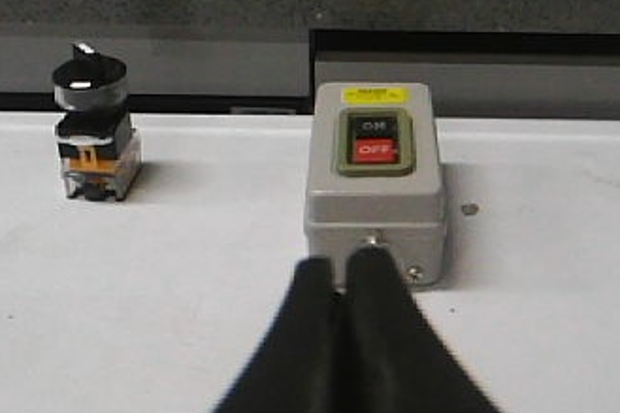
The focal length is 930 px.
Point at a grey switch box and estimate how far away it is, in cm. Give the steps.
Location: (375, 187)
Edge pixels: (308, 184), (443, 184)
Size in pixels = 443 - 308 = 135 px
Real size ≈ 5.6 cm
Distance = focal length · real size / size in pixels = 930 · 5.6 / 135 = 38.6 cm
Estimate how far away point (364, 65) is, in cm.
52.8
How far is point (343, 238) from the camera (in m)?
0.385
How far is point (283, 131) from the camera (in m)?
0.521
